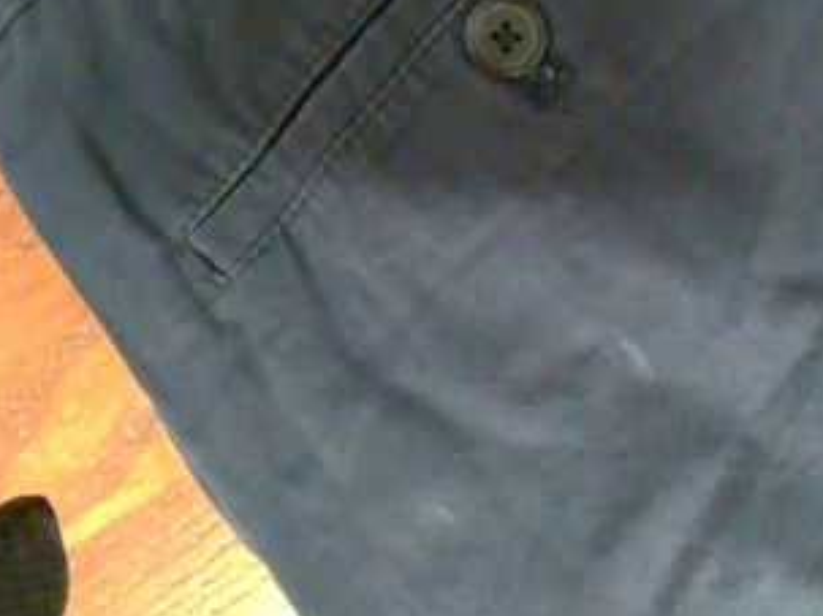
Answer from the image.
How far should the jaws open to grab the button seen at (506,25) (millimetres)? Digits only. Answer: 15
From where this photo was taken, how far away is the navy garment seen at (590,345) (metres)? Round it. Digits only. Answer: 0.17
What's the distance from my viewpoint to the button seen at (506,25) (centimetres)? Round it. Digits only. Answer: 16
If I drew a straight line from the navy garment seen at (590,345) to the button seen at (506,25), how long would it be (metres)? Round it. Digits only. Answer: 0.06
